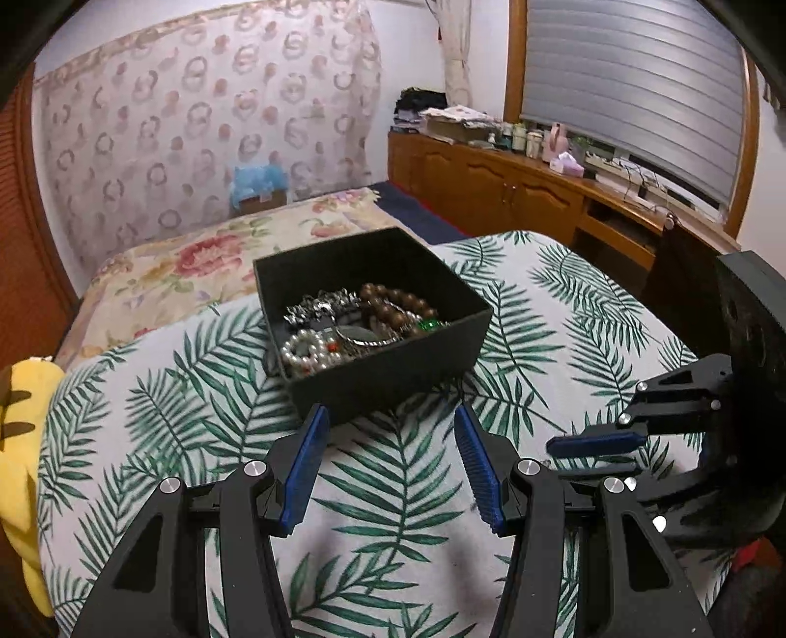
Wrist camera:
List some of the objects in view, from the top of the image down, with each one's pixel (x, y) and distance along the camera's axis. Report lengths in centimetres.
pink kettle: [556, 142]; 113.5 cm
wooden cabinet: [401, 152]; 187.4 cm
wooden cabinet: [436, 170]; 165.8 cm
blue plastic bag: [248, 182]; 157.1 cm
wooden cabinet: [484, 185]; 140.9 cm
tissue box: [277, 199]; 160.7 cm
wooden cabinet: [537, 204]; 118.0 cm
black box: [390, 257]; 26.2 cm
floral bedspread: [145, 288]; 74.9 cm
brown bead bracelet: [386, 305]; 21.1 cm
silver bracelet: [333, 305]; 24.8 cm
silver bracelet: [355, 341]; 19.7 cm
white pearl bracelet: [306, 352]; 20.1 cm
floral bedspread: [392, 541]; 12.9 cm

